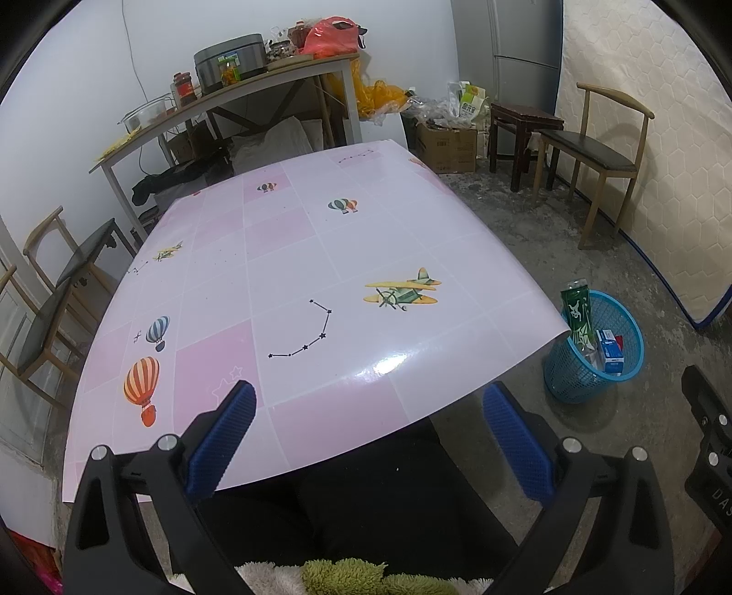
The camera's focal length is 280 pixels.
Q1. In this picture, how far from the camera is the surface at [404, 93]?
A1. about 1591 millimeters

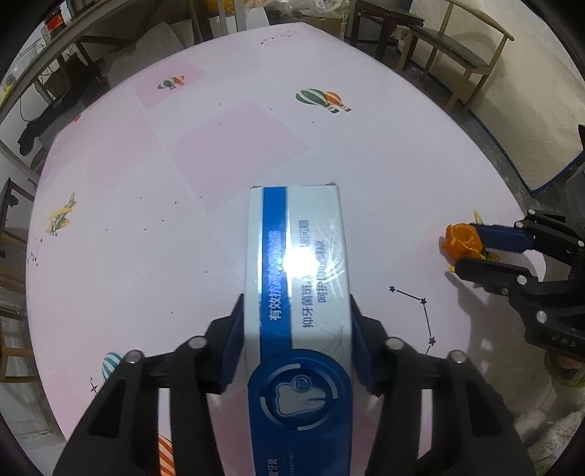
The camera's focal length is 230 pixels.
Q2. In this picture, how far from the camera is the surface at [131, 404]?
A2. about 43 millimeters

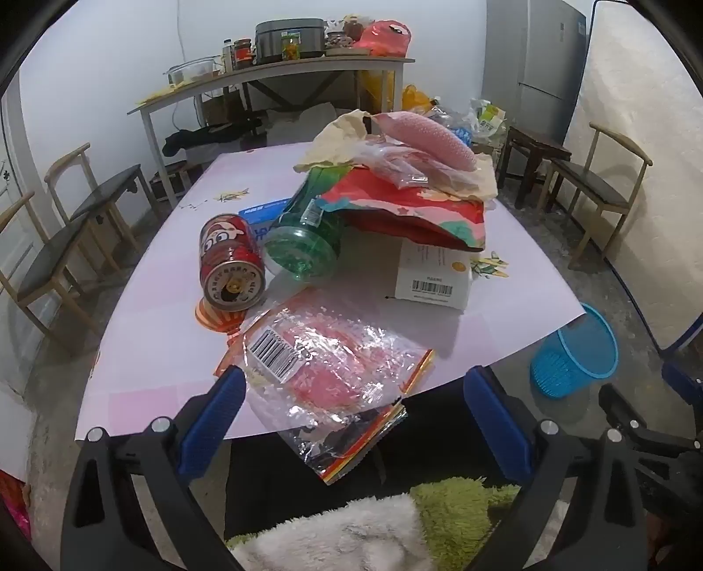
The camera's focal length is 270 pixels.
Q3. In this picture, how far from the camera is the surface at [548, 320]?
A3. about 228 millimeters

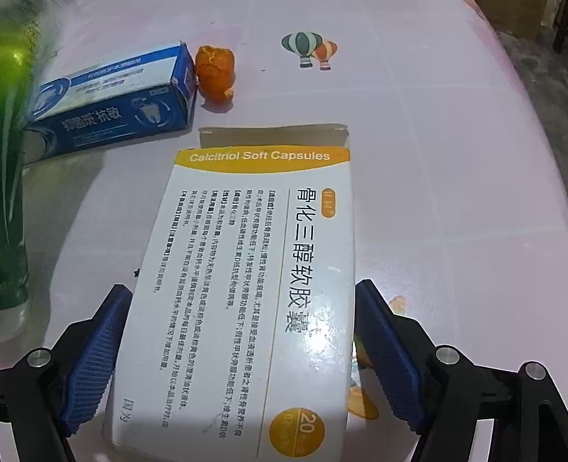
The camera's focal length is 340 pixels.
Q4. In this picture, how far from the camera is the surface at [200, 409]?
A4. about 75 millimeters

